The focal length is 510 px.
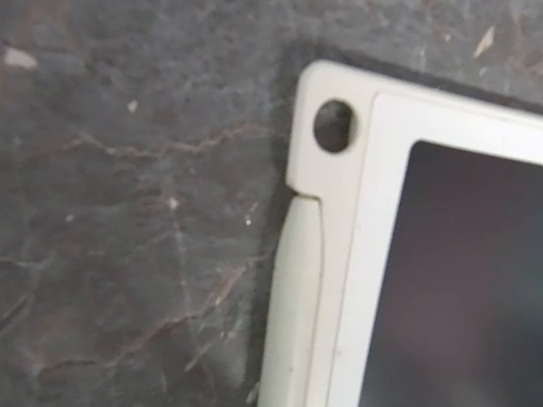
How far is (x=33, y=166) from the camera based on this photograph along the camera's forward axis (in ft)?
0.239

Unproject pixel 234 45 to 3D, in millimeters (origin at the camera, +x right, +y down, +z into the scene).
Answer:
(-6, -22, 80)

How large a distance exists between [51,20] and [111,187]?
0.023 meters

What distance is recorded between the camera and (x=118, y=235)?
0.078 meters

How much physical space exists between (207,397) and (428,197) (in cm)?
5.0

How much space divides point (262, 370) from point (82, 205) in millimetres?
40

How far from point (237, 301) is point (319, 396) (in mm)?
22

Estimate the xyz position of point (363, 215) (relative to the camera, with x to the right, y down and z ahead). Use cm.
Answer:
(1.5, 0.2, 8.7)

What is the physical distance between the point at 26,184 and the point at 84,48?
0.020 meters

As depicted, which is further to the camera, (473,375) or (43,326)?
(473,375)

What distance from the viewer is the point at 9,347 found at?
0.246 ft

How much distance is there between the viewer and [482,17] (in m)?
0.093

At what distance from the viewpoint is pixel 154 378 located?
8.3cm

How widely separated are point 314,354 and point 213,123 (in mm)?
41

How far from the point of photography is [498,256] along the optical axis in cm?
9.8

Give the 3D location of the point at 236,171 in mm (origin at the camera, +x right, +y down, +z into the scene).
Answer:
(-6, -5, 83)

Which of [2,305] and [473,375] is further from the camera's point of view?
[473,375]

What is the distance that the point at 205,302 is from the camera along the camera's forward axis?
0.275 ft

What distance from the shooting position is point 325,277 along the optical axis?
8.7 centimetres

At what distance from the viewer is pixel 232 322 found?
0.086 m
